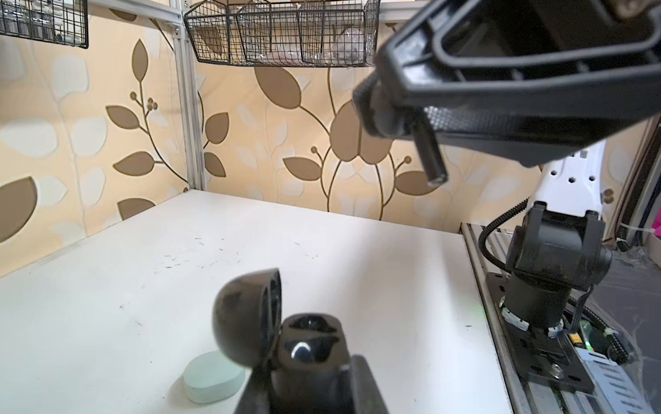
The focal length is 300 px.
**hey which is further back, pixel 232,293 or pixel 248,159**
pixel 248,159

**Which is nearest the camera out of pixel 612,80 and pixel 306,180?**
pixel 612,80

**Estimate depth: pixel 150,99.**
approx. 69.5 centimetres

**From the camera, how far is pixel 41,373?**
approx. 30.4 centimetres

